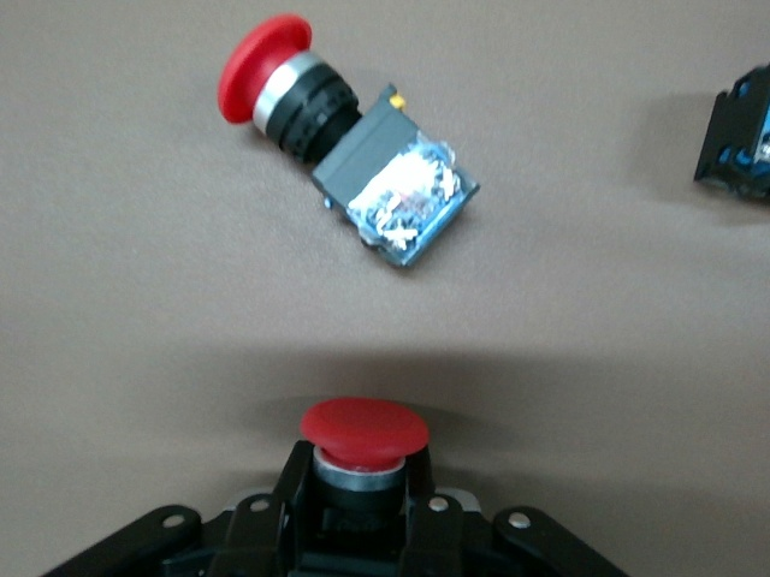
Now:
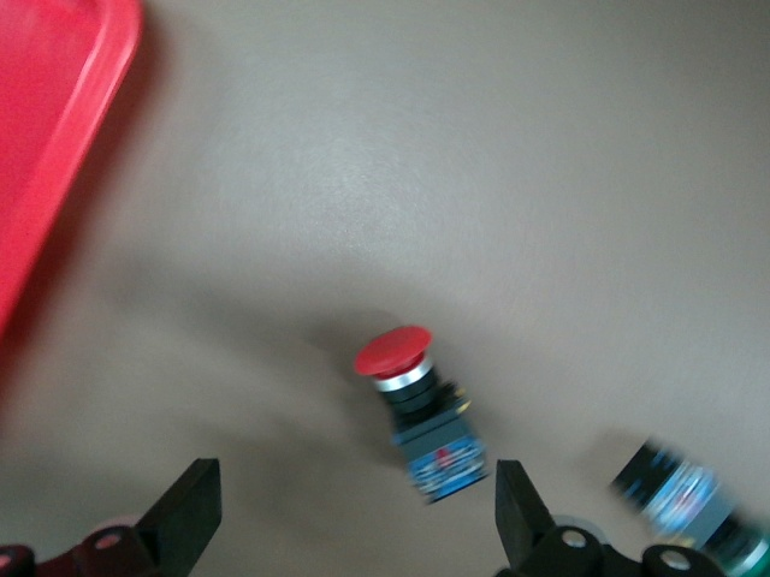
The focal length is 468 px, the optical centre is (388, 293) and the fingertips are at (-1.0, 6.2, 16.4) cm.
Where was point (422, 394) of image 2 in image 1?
[309, 102]
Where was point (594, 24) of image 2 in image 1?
out of view
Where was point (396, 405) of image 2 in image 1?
[286, 142]
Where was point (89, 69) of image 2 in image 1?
out of view
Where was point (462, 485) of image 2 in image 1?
[443, 217]
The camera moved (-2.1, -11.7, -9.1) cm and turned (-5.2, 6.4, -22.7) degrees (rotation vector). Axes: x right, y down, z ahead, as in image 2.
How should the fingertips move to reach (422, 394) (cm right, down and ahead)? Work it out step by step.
In image 1: (309, 102)
Lens distortion: small
With the camera's turn undone = (309, 102) rotated by (5.2, -6.4, 22.7) degrees = (345, 20)
Shift in y = 20 − 394 = -374 px
Pixels from centre = 20 − 293 = -273 px
Depth = (focal length × move down − pixels from centre × move ahead) / shift = (468 × (-11.7) − (-273) × (-9.1)) / (-374) = (-5475.6 − 2484.3) / (-374) = -7959.9 / (-374) = 21.3 cm
Right of the camera = (x − centre x) × depth / focal length = (422 − 388) × 21.3 / 468 = 1.5 cm
Down from the camera = (y − centre y) × depth / focal length = (394 − 293) × 21.3 / 468 = 4.6 cm
Offset = (right, down, depth) − fingertips = (1.5, 4.6, 21.3) − (-1.0, 6.2, 16.4) = (2.5, -1.6, 4.9) cm
Between the fingers? no
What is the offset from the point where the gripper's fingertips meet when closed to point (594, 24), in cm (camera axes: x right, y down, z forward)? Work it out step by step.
In image 1: out of view, so can't triangulate
Depth by eye ≈ 22.8 cm
Right of the camera ≈ 10.2 cm
Down from the camera ≈ -13.3 cm
Offset = (right, down, depth) − fingertips = (10.2, -13.3, 22.8) − (-1.0, 6.2, 16.4) = (11.2, -19.5, 6.4) cm
Between the fingers? no
